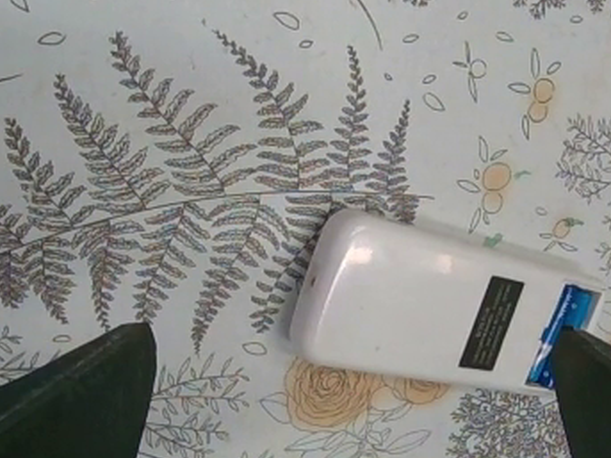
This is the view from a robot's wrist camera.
teleop check: sideways distance from claw to the black label in centimetres?

right by 5.3 cm

teleop check: sideways distance from claw to the patterned cloth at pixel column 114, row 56 in centimetres?

left by 6.8 cm

Quick check: fingertips to the patterned cloth, along the approach axis, how far in centimetres?

8.6 cm

Teleop check — nudging the hand 5 cm forward, would it still be short of the black label? Return a boolean.

true

